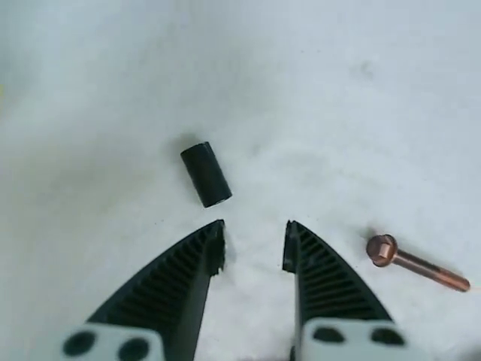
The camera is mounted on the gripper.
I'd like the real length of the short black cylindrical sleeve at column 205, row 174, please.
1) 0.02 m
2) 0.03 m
2

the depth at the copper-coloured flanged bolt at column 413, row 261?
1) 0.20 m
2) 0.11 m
1

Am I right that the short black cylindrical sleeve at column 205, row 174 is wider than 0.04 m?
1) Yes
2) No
2

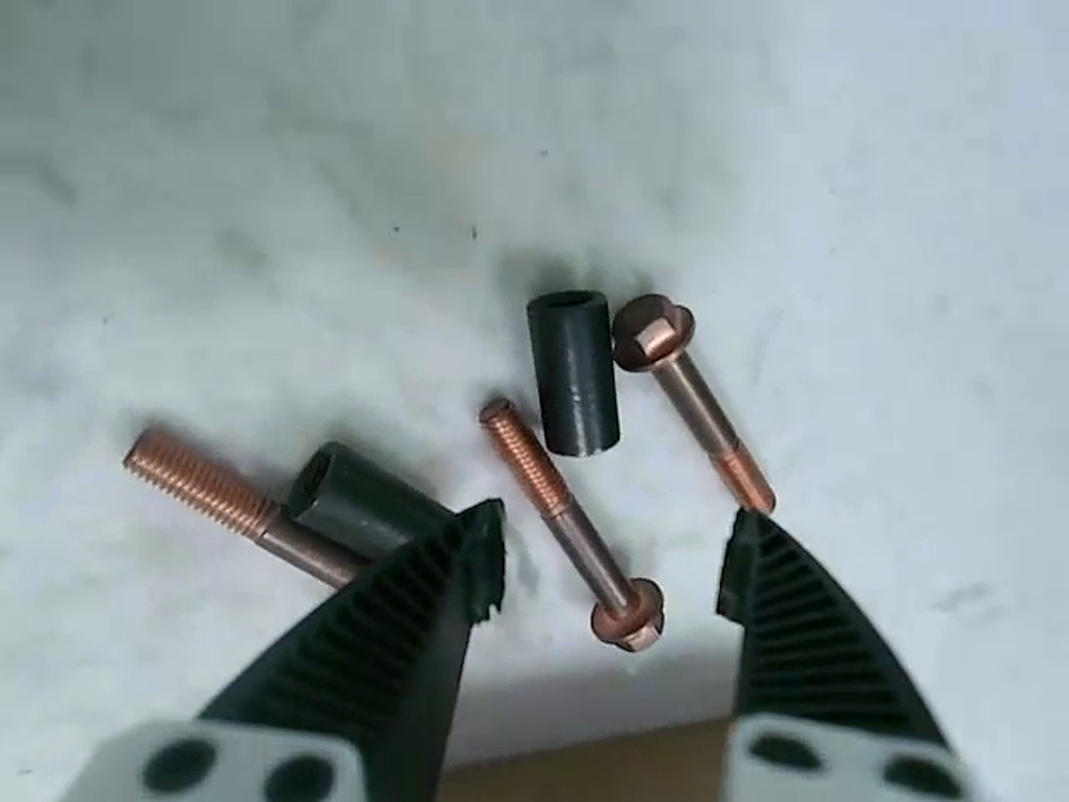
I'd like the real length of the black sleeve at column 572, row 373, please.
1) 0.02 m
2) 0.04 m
2

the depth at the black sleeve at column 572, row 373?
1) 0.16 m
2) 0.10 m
1

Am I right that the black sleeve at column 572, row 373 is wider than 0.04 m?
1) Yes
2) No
2

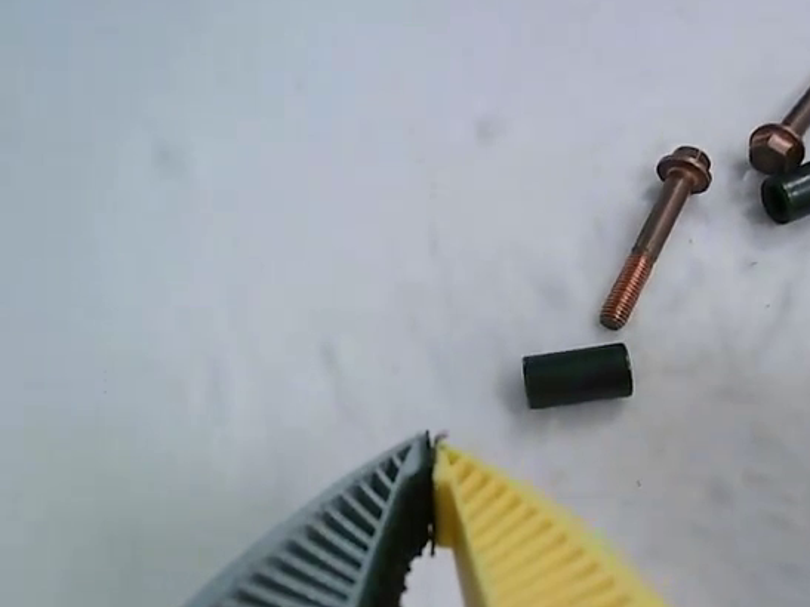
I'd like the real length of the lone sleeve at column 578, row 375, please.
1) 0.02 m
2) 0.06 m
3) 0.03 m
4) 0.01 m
3

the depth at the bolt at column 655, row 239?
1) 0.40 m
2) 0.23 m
2

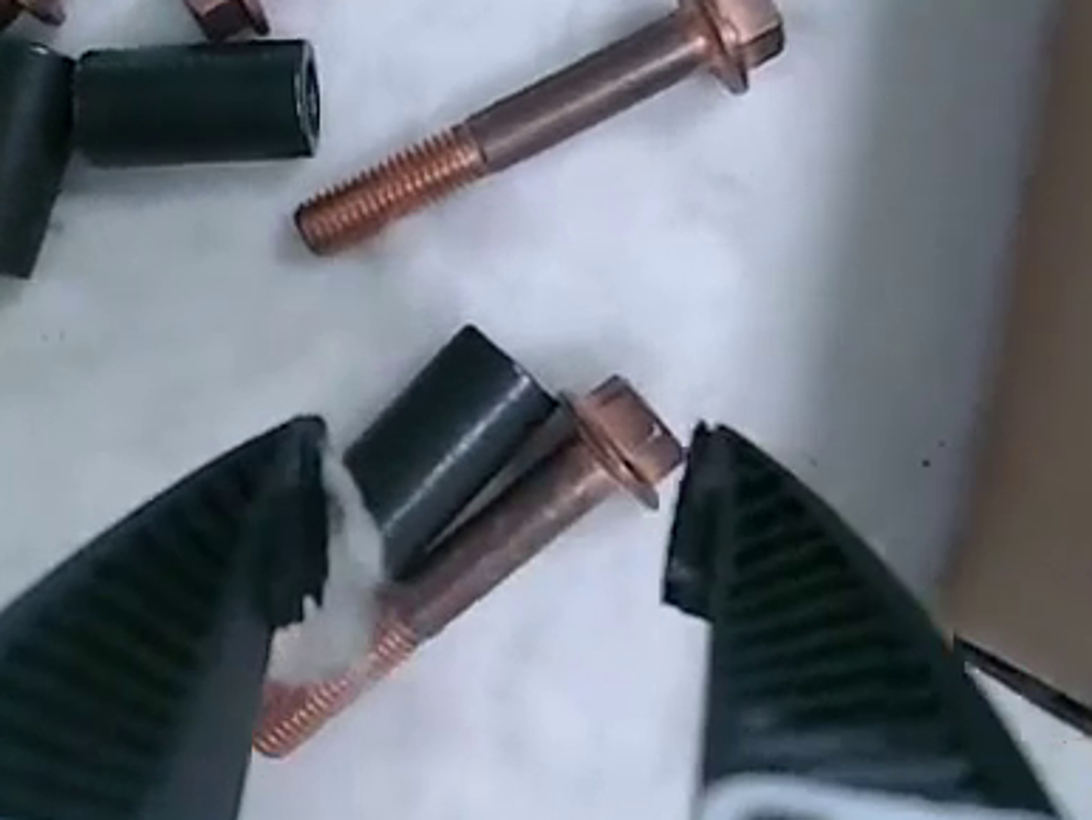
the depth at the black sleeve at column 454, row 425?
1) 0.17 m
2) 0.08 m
1

